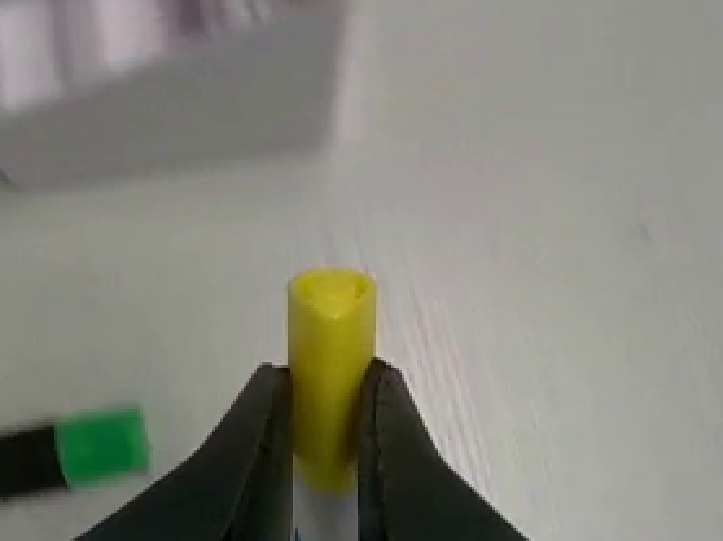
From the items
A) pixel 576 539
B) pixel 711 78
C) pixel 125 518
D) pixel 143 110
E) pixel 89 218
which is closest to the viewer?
pixel 125 518

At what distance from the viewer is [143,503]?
0.312 ft

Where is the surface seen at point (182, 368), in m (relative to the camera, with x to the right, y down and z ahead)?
(-0.074, 0.041, 0.420)

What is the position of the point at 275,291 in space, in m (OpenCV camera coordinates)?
(-0.036, 0.009, 0.432)

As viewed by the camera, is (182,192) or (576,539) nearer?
(576,539)

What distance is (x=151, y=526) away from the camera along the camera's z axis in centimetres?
8.9

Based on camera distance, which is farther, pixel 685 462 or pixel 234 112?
pixel 685 462

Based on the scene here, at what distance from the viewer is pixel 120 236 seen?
1.427ft

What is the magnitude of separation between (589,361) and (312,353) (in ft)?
1.01

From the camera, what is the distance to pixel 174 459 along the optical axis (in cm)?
41.0

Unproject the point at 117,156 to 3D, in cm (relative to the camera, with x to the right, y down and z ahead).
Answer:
(-9.9, -4.6, 41.6)

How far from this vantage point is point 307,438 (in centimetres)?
15.1

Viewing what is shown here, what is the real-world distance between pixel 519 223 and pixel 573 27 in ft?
0.34

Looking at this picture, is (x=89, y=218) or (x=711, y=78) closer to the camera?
(x=89, y=218)

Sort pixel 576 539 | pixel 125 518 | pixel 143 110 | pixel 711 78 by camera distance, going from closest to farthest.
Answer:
pixel 125 518 → pixel 143 110 → pixel 576 539 → pixel 711 78

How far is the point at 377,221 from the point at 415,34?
0.09 metres

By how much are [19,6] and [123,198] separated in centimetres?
9.7

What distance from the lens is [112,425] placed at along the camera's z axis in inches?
15.77

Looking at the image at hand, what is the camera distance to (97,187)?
1.445ft

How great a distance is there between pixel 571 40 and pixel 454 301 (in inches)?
5.52

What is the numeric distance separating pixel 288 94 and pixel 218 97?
27mm

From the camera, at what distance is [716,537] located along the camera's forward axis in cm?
41.3

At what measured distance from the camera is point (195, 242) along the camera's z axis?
436 mm
